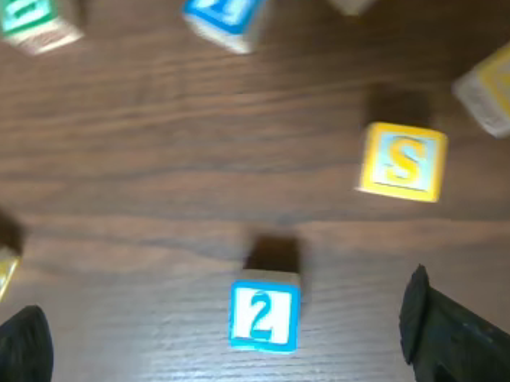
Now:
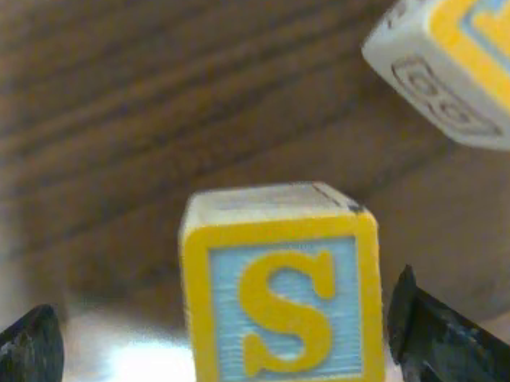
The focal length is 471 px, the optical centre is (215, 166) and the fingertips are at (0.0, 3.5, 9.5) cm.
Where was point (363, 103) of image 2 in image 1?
[449, 109]
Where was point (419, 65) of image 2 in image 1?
[472, 92]
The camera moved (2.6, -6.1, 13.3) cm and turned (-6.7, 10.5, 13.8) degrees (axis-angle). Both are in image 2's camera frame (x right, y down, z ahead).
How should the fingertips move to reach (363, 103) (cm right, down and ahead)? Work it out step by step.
Same point in image 1: (449, 109)
Lens distortion: small
With the camera's turn undone = (449, 109) rotated by (6.7, -10.5, -13.8) degrees = (329, 16)
Disparity in y = 16 - 103 = -87 px
Pixels from centre = 16 - 166 = -150 px
Depth = (focal length · move down - pixels from centre · move ahead) / disparity = (471 · (-6.1) - (-150) · 13.3) / (-87) = (-2873.1 - (-1995)) / (-87) = -878.1 / (-87) = 10.1 cm
Right of the camera = (x - centre x) · depth / focal length = (363 - 215) · 10.1 / 471 = 3.2 cm
Down from the camera = (y - centre y) · depth / focal length = (103 - 166) · 10.1 / 471 = -1.4 cm
From the fingertips = (right, down, depth) - fingertips = (3.2, -1.4, 10.1) - (0.0, 3.5, 9.5) = (3.2, -4.9, 0.6) cm
If I closed now, would that point be between the fingertips? no
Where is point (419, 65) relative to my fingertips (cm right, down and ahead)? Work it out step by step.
Same point in image 1: (472, 92)
Lens distortion: small
With the camera's turn undone = (472, 92) rotated by (6.7, -10.5, -13.8) degrees = (346, -5)
Disparity in x = 346 - 419 = -73 px
Pixels from centre = 346 - 215 = 131 px
Depth = (focal length · move right - pixels from centre · move ahead) / disparity = (471 · 2.6 - 131 · 13.3) / (-73) = (1224.6 - 1742.3) / (-73) = -517.7 / (-73) = 7.1 cm
Right of the camera = (x - centre x) · depth / focal length = (419 - 215) · 7.1 / 471 = 3.1 cm
Down from the camera = (y - centre y) · depth / focal length = (65 - 166) · 7.1 / 471 = -1.5 cm
From the fingertips = (right, down, depth) - fingertips = (3.1, -1.5, 7.1) - (0.0, 3.5, 9.5) = (3.1, -5.0, -2.4) cm
If I closed now, would that point be between the fingertips? no
